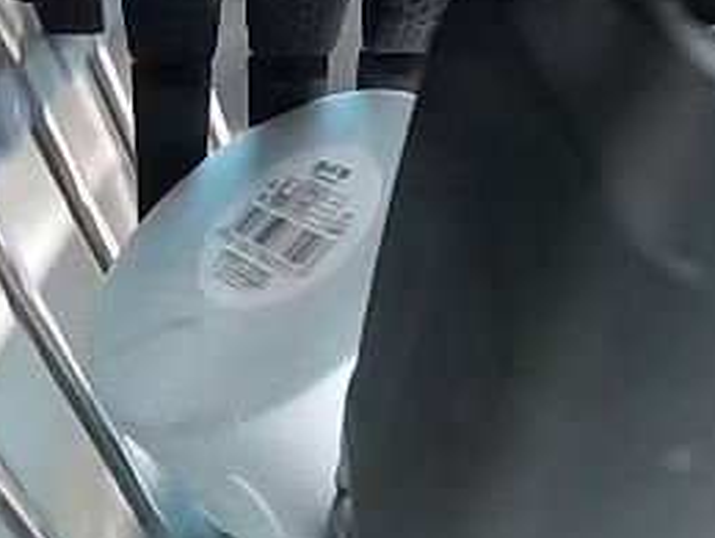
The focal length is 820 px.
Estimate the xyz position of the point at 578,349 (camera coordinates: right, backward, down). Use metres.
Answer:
(0.012, -0.050, 0.004)

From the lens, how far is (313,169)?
117mm

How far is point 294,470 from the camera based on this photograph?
0.096 m

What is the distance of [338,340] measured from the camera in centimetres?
9.5

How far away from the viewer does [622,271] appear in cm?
4.7

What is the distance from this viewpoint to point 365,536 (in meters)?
0.071

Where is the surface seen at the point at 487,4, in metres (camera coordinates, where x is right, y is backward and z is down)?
(0.008, -0.052, -0.017)

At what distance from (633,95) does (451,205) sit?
16 millimetres

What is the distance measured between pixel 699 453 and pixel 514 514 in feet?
0.038

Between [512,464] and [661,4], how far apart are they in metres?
0.029

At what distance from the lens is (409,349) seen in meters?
0.062

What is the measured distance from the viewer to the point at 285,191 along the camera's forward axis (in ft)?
0.377

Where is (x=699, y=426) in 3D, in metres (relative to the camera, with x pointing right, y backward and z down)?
(0.019, -0.053, 0.009)

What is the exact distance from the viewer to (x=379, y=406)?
0.067m

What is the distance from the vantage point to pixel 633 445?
5.4cm
